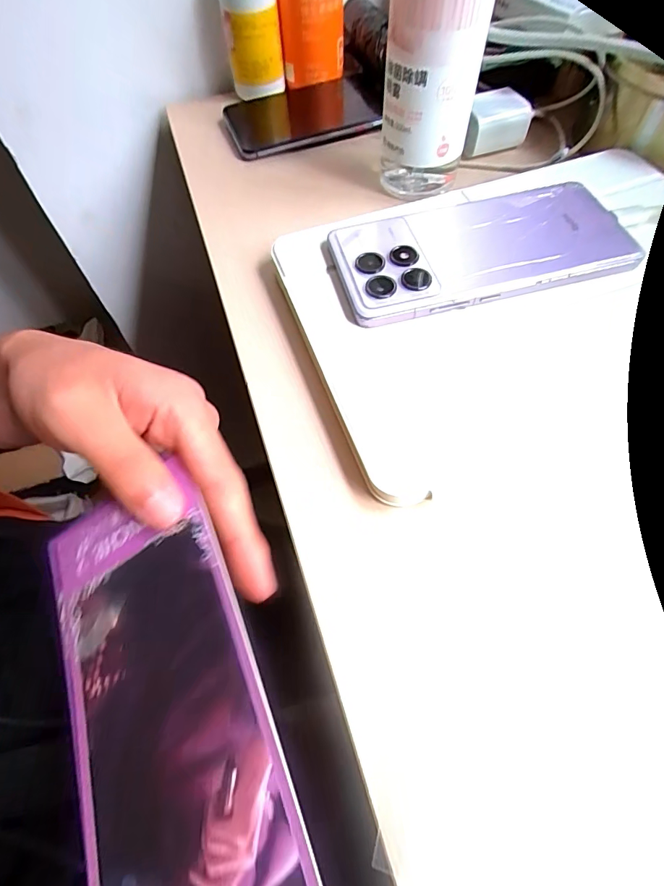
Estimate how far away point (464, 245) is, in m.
0.229
